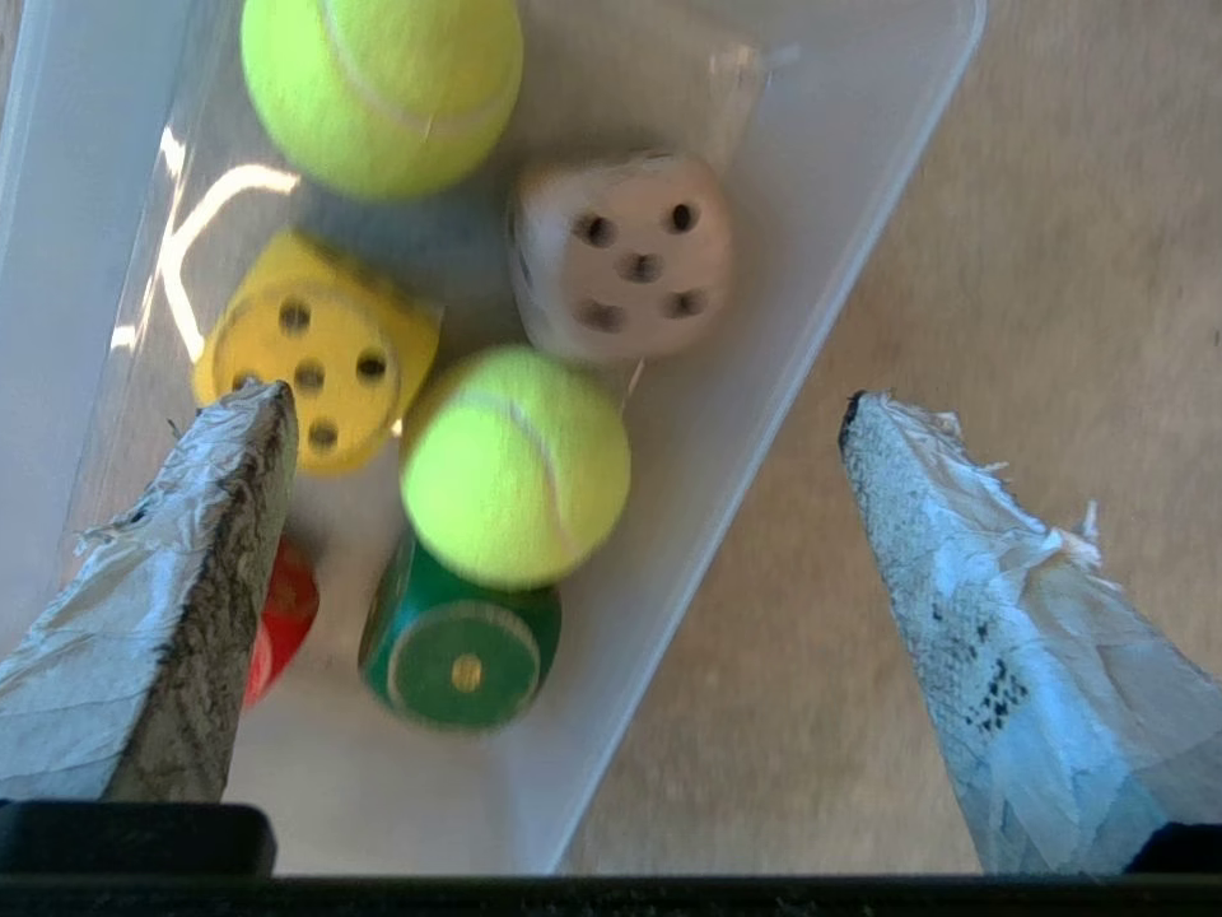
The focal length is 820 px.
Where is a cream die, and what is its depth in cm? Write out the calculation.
Location: (621, 256)
Edge pixels: (513, 267), (733, 247)
Size in the image = √((733 - 513)² + (267 - 247)²) = 221 px
True size ≈ 5.9 cm
Distance = focal length · true size / size in the image = 820 · 5.9 / 221 = 21.9 cm
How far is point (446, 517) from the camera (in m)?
0.21
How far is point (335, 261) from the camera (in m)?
0.22
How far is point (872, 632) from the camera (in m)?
0.31
